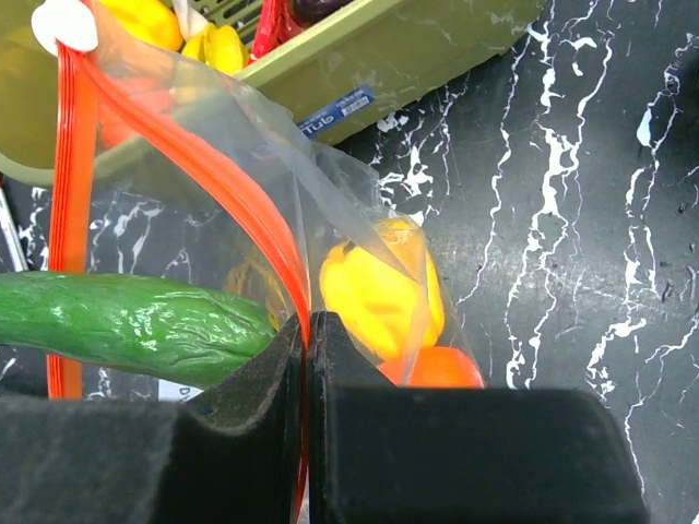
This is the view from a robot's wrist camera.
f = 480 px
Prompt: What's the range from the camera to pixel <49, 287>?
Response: Around 13.0 cm.

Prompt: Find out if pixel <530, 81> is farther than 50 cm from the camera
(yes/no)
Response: No.

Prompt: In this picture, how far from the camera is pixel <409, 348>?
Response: Around 29.7 cm.

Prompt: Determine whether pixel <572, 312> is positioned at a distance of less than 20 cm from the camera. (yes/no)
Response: No.

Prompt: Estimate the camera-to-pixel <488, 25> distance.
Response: Around 28.9 cm.

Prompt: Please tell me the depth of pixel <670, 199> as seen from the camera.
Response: Around 32.5 cm.

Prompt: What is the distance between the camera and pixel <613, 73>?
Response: Around 34.3 cm.

